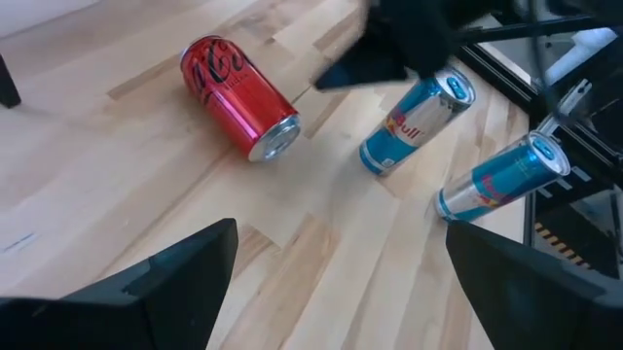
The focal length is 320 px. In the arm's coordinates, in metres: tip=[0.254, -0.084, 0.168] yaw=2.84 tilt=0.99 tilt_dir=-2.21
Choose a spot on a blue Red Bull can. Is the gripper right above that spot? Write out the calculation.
Blue Red Bull can: pixel (529, 164)
Where the gripper would land: (225, 310)
Error right in the picture ~ 0.237 m
Error up in the picture ~ 0.127 m
Picture right, in the arm's axes = (cos(yaw), sin(yaw)) = (cos(2.84), sin(2.84)) = (-0.955, 0.297)
Picture up, in the arm's axes = (-sin(yaw), cos(yaw)) = (-0.297, -0.955)
Move = error right * picture right + error up * picture up = 0.237 * (-0.955, 0.297) + 0.127 * (-0.297, -0.955) = (-0.264, -0.051) m
New position = tip + move = (0.254, -0.084) + (-0.264, -0.051) = (-0.010, -0.135) m
Length of the move = sqrt((-0.264)**2 + (-0.051)**2) = 0.269 m
Lined up (within 0.02 m)? 0.269 >= 0.02, so no
